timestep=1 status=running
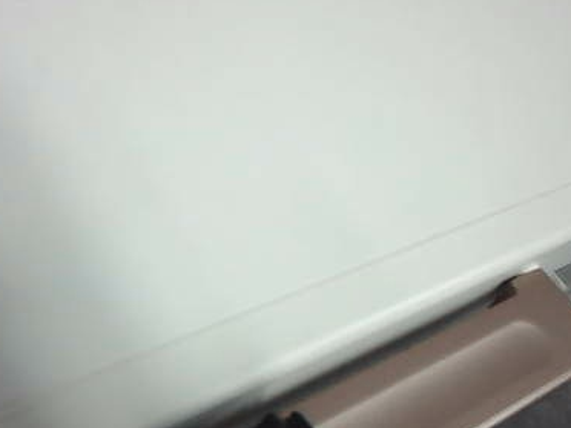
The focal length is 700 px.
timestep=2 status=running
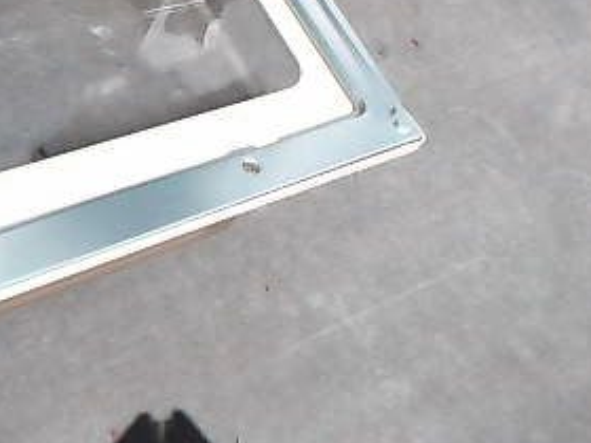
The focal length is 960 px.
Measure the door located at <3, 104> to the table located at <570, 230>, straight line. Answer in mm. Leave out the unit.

278

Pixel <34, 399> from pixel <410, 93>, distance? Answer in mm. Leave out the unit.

249

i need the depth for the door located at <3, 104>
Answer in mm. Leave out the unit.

365

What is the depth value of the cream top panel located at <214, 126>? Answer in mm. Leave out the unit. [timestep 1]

159

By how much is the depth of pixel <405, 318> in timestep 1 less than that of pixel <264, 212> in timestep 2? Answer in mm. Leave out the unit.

257

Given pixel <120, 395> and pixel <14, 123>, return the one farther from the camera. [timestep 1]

pixel <14, 123>

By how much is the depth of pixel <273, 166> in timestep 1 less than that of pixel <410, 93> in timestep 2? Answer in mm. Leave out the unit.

323

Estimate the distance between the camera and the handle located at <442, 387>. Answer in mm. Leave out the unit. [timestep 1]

145

